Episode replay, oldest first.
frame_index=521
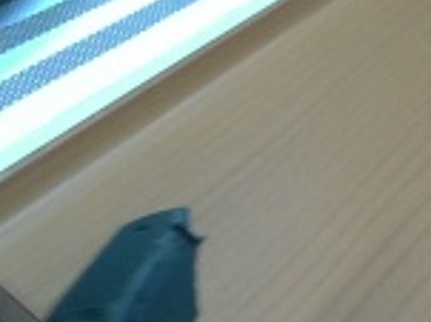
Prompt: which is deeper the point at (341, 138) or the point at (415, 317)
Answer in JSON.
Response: {"value": "point at (341, 138)"}

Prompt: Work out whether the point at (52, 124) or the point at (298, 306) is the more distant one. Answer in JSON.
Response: {"value": "point at (52, 124)"}

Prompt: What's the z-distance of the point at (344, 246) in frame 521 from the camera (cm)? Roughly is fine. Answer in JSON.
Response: {"value_cm": 19}

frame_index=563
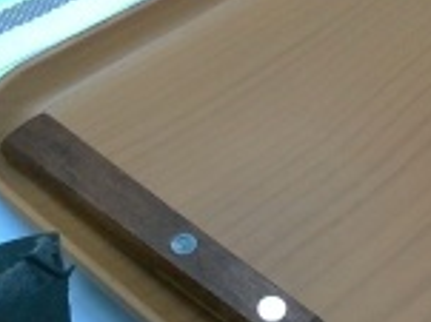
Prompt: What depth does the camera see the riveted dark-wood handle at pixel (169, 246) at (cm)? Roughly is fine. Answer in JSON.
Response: {"value_cm": 15}

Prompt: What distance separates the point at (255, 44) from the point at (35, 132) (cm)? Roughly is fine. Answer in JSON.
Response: {"value_cm": 8}

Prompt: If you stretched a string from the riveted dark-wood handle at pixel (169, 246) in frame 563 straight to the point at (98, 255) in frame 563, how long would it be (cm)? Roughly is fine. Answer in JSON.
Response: {"value_cm": 2}

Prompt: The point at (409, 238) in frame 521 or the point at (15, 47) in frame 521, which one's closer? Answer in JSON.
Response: {"value": "point at (409, 238) in frame 521"}

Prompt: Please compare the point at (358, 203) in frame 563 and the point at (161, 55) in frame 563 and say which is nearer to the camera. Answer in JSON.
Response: {"value": "point at (358, 203) in frame 563"}

